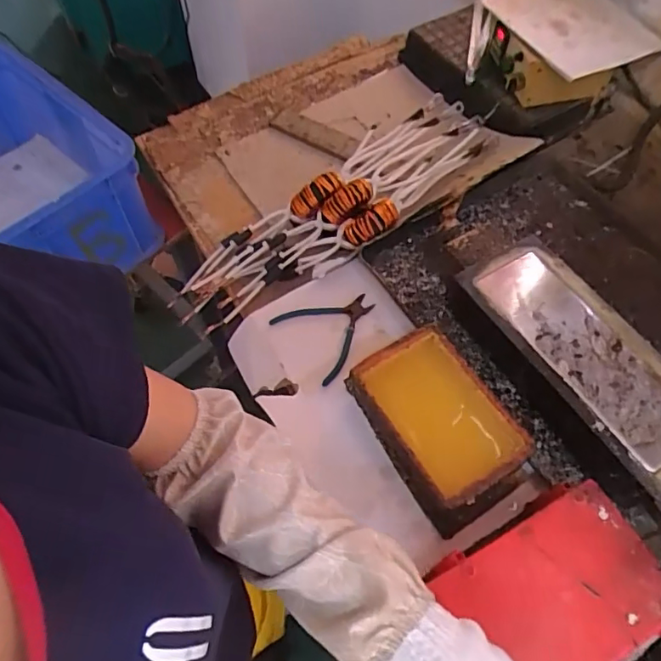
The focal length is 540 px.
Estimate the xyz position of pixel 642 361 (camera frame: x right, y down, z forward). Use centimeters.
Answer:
(37.5, 3.7, 65.1)

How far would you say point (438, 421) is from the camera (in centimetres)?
67.4

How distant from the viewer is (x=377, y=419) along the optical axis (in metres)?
0.66

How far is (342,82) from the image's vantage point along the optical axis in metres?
1.09

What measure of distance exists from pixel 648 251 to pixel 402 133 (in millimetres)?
423

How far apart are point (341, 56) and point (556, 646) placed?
1.09 m

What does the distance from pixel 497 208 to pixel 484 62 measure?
0.31m

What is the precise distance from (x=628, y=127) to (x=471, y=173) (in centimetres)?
38.5

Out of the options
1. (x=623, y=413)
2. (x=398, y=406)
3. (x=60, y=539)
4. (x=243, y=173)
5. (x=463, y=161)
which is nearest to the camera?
(x=60, y=539)

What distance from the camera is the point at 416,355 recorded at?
0.68m

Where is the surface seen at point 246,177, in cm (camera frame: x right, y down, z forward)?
(-15.4, -28.3, 100.1)

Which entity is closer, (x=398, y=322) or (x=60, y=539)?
(x=60, y=539)

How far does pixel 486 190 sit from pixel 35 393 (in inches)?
31.23

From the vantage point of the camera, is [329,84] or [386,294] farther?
[329,84]

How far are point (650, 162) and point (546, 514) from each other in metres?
0.72

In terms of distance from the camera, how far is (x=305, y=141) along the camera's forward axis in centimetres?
102.1

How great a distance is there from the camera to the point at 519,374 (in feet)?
2.44

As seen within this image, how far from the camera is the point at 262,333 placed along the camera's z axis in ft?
2.56

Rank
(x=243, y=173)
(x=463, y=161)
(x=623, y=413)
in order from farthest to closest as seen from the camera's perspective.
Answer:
(x=243, y=173)
(x=463, y=161)
(x=623, y=413)

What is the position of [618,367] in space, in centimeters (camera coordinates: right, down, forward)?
(34.2, 4.4, 64.5)

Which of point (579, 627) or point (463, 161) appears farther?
point (463, 161)

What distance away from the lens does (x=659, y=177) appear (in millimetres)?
937

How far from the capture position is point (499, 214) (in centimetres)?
87.7
